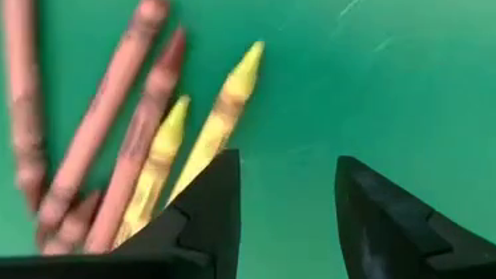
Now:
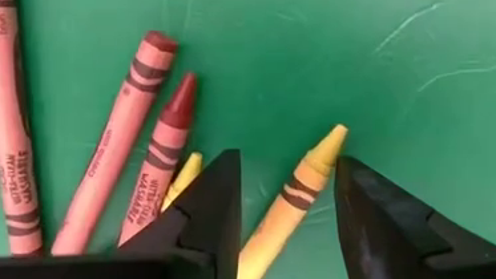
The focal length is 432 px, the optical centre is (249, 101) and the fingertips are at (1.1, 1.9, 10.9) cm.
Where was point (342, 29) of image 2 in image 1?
out of view
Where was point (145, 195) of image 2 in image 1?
[137, 134]
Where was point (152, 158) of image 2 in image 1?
[146, 100]
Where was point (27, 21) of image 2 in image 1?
out of view
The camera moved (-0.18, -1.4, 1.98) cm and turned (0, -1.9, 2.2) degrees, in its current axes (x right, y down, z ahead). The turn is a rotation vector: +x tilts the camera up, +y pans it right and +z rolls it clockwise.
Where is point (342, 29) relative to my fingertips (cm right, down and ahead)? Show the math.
Same point in image 1: out of view, so can't triangulate
Depth by eye ≈ 10.7 cm
Right of the camera = (x − centre x) × depth / focal length = (342 − 249) × 10.7 / 432 = 2.3 cm
Down from the camera = (y − centre y) × depth / focal length = (29 − 101) × 10.7 / 432 = -1.8 cm
Offset = (right, down, depth) − fingertips = (2.3, -1.8, 10.7) − (1.1, 1.9, 10.9) = (1.2, -3.7, -0.2) cm
Would the fingertips close on that exact spot? no
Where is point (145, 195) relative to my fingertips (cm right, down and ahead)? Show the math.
Same point in image 1: (137, 134)
Lens distortion: small
With the camera's turn undone = (137, 134) rotated by (0, 1.9, -2.2) degrees = (153, 138)
Parallax in y = 138 − 195 = -57 px
Pixels from centre = 138 − 101 = 37 px
Depth = (focal length × move down − pixels from centre × move ahead) / parallax = (432 × (-1.4) − 37 × 1.98) / (-57) = (-604.8 − 73.26) / (-57) = -678.06 / (-57) = 11.9 cm
Right of the camera = (x − centre x) × depth / focal length = (145 − 249) × 11.9 / 432 = -2.9 cm
Down from the camera = (y − centre y) × depth / focal length = (195 − 101) × 11.9 / 432 = 2.6 cm
Offset = (right, down, depth) − fingertips = (-2.9, 2.6, 11.9) − (1.1, 1.9, 10.9) = (-4.0, 0.7, 1.0) cm
Would the fingertips close on that exact spot? maybe
